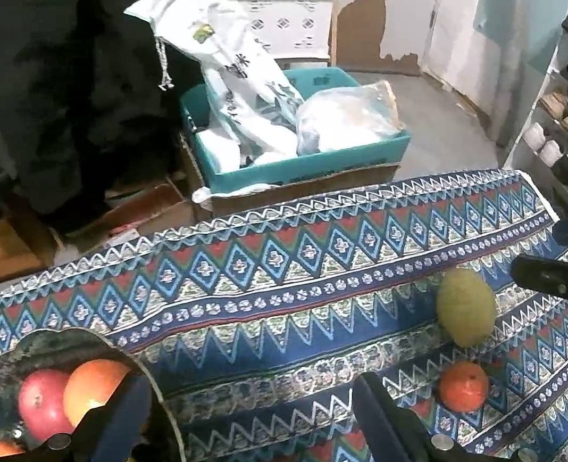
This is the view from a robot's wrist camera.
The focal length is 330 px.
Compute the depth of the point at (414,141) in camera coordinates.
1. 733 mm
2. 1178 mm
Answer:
2. 1178 mm
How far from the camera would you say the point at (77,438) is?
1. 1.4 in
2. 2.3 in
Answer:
2. 2.3 in
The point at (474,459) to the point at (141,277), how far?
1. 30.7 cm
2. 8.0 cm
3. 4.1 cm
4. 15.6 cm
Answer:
1. 30.7 cm
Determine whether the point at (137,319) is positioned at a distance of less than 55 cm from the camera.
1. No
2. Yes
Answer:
2. Yes
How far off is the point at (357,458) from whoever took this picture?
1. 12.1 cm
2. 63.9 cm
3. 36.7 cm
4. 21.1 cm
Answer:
4. 21.1 cm
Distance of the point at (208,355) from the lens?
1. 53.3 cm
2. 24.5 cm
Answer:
2. 24.5 cm
